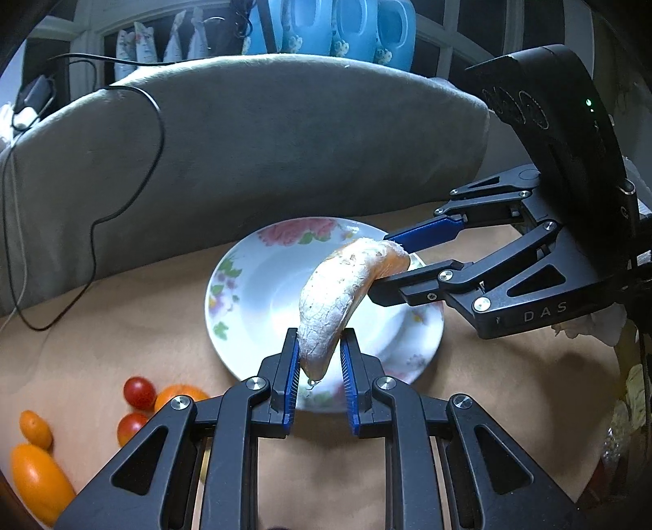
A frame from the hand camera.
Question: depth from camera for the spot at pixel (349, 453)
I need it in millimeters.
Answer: 124

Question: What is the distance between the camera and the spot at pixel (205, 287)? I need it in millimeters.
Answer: 210

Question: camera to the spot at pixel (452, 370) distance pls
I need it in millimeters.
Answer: 165

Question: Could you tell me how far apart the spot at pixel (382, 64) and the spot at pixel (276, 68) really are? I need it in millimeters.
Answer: 392

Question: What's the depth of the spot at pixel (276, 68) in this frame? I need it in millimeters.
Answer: 155

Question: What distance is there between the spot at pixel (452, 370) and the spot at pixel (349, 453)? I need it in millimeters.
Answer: 101

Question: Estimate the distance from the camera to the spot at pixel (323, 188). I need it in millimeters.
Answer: 262

